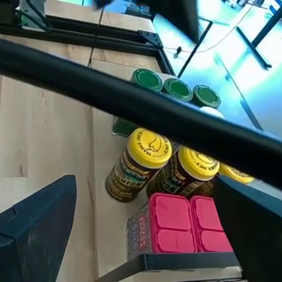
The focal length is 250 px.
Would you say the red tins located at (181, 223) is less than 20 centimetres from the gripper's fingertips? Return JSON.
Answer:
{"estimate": true}
